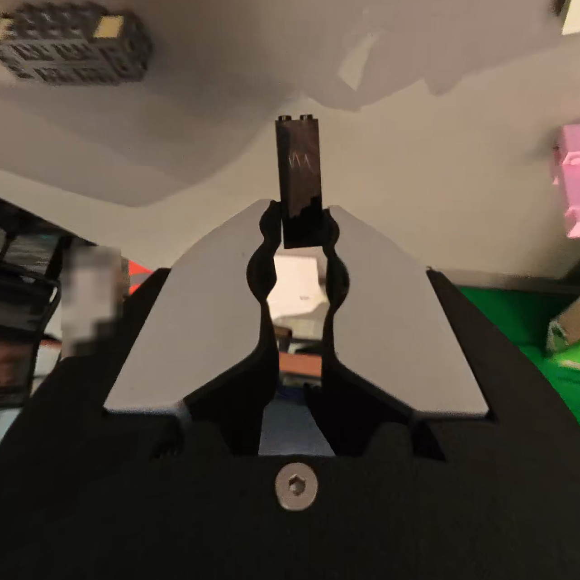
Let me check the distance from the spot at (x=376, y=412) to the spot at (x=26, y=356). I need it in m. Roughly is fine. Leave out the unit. 2.51
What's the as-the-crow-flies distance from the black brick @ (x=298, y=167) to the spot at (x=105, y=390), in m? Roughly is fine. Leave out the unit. 0.10
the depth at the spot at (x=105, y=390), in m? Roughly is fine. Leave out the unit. 0.07
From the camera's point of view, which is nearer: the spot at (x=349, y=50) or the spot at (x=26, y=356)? spot at (x=349, y=50)
